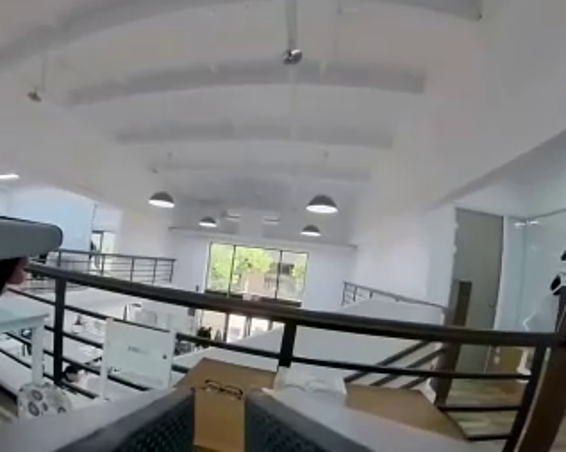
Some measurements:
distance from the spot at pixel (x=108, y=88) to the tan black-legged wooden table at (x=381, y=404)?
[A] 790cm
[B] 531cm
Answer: B
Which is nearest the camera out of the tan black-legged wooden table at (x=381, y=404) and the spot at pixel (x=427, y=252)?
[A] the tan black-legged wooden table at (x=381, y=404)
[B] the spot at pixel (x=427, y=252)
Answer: A
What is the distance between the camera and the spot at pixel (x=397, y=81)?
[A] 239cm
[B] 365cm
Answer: B
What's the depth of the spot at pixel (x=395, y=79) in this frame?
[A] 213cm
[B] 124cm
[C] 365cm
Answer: C
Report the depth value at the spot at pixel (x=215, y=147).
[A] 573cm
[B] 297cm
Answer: A
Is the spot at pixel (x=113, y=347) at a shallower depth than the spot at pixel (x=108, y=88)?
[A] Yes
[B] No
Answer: A
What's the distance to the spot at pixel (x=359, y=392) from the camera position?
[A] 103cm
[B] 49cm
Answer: A
